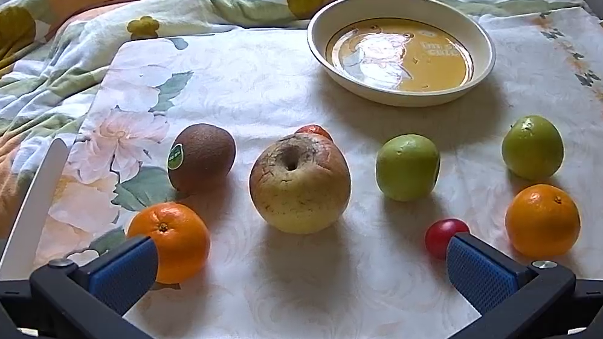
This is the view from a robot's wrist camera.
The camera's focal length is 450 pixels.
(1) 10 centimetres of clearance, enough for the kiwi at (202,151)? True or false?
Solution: true
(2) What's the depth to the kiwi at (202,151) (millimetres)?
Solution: Approximately 334 millimetres.
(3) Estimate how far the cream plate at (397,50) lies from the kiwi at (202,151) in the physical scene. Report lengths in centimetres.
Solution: Around 25.1 centimetres.
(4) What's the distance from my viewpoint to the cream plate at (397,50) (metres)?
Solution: It's 0.477 metres away.
